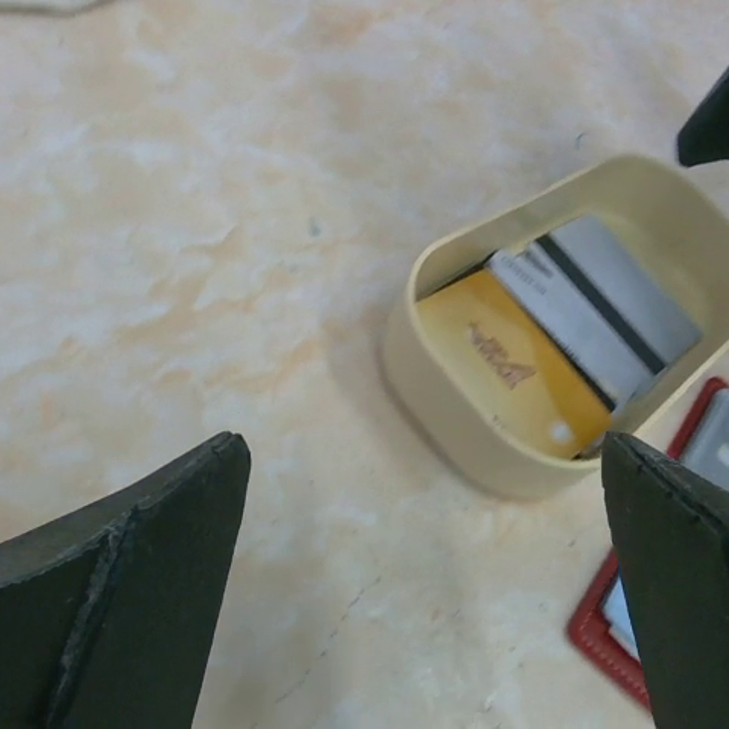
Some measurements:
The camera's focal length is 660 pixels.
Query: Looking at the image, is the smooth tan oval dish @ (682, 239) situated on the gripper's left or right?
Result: right
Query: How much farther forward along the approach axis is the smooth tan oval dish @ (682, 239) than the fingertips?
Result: roughly 184 mm
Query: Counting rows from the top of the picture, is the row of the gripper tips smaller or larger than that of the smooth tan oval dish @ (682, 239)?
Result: larger
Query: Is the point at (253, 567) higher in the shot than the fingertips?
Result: no
